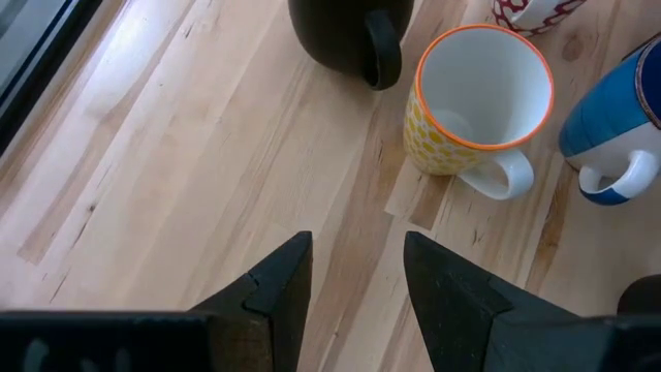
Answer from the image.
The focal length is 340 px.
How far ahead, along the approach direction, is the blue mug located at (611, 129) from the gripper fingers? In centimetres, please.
13.2
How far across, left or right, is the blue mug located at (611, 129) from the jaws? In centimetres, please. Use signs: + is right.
18.2
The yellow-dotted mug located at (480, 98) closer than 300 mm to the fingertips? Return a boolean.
true
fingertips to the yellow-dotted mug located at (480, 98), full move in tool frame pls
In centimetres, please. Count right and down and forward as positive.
10.8, -3.2, 18.1
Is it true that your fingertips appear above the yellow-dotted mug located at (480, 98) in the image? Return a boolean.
false
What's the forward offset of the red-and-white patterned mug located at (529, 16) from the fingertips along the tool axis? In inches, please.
8.3
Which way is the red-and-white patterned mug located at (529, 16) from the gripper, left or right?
right
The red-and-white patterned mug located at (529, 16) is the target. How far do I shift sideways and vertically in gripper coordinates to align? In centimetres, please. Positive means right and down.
15.2, -9.7
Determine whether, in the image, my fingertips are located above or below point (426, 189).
below
